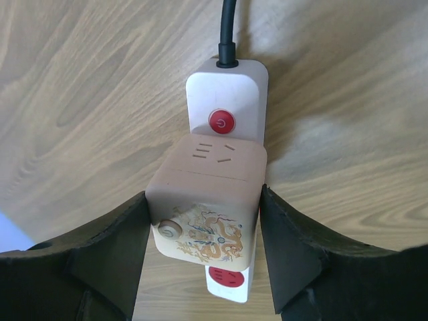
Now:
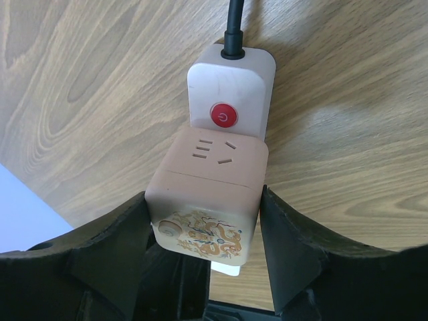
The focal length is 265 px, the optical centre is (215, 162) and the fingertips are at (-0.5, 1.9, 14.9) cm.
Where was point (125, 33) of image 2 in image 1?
[118, 66]
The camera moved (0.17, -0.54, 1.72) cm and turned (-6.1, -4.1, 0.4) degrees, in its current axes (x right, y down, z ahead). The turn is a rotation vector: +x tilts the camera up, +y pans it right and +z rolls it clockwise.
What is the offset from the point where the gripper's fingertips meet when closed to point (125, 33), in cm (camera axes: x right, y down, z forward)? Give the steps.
Match in image 1: (118, 66)
Lens distortion: small
With the camera's turn undone = (118, 66) rotated by (6.1, 4.1, -0.4) degrees = (134, 36)
Disparity in x = 134 - 125 = 9 px, too small to triangulate
Estimated depth: about 19.0 cm
Right of the camera: about -6.5 cm
Down from the camera: about -9.4 cm
Offset = (right, down, depth) - fingertips = (-6.5, -9.4, 19.0) - (-0.5, 1.9, 14.9) = (-6.0, -11.3, 4.1) cm
Between the fingers? no
